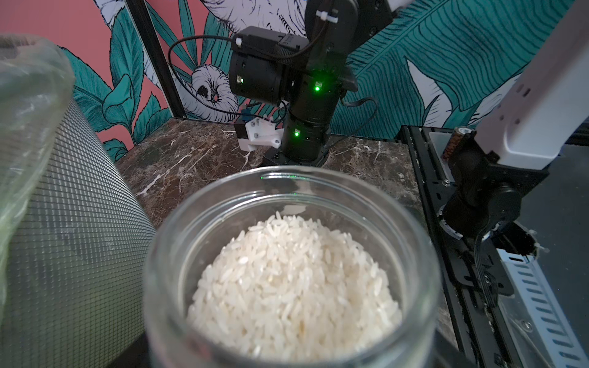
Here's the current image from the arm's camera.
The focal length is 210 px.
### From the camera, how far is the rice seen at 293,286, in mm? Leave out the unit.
75

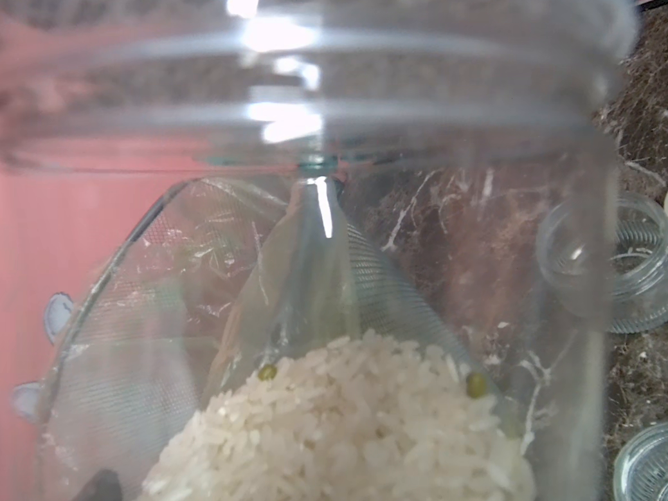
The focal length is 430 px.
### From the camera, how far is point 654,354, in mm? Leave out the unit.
330

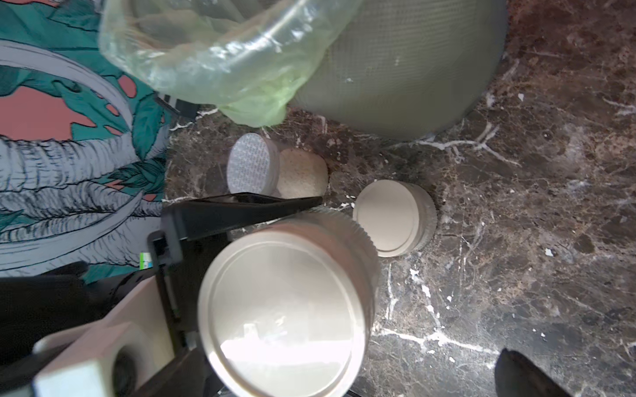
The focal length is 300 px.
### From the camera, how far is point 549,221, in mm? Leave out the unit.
282

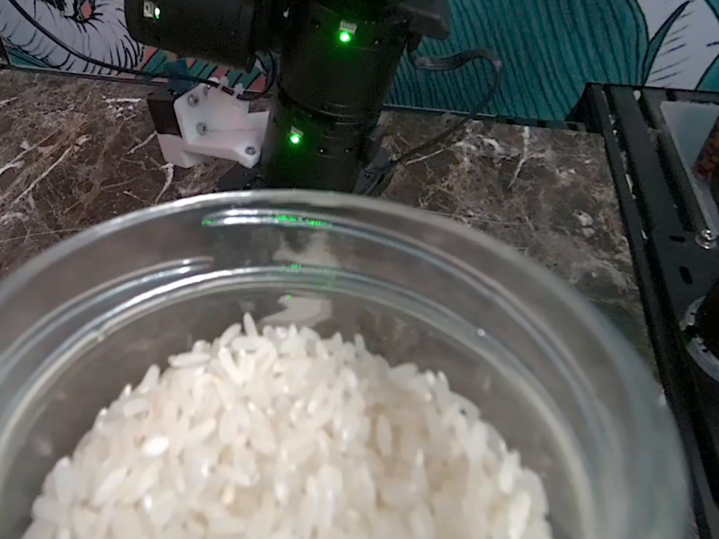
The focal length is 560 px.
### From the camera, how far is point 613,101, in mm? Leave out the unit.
589

